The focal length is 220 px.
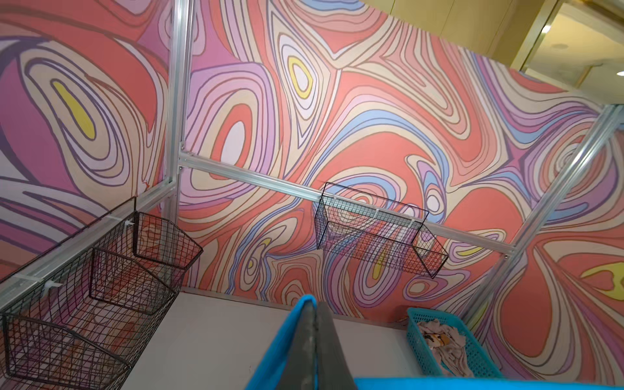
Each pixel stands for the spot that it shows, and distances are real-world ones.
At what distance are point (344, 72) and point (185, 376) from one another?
87.1 cm

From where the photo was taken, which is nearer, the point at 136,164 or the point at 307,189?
the point at 136,164

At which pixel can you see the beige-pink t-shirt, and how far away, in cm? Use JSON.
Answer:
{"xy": [442, 340], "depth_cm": 84.3}

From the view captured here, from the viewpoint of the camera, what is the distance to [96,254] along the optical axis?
1.310ft

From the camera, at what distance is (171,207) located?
0.679 m

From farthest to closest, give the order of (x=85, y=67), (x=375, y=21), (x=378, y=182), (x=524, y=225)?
(x=524, y=225) > (x=378, y=182) > (x=375, y=21) > (x=85, y=67)

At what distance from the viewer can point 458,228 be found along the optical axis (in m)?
0.807

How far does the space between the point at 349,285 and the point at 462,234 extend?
18.14 inches

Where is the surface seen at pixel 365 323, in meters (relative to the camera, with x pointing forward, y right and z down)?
(0.886, 0.209, 0.502)

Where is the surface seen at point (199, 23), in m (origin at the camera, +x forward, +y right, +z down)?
(0.536, -0.283, -0.386)

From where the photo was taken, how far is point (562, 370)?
0.639 meters

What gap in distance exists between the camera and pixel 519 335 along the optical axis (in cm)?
75.9

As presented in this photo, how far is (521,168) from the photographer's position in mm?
737

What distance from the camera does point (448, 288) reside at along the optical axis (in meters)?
0.908

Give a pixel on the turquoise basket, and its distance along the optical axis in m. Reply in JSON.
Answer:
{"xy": [414, 332], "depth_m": 0.825}

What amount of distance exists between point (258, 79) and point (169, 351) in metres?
0.746

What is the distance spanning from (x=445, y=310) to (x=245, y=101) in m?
1.101

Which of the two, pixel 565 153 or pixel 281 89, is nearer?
pixel 281 89

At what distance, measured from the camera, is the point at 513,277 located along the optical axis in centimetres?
82.2
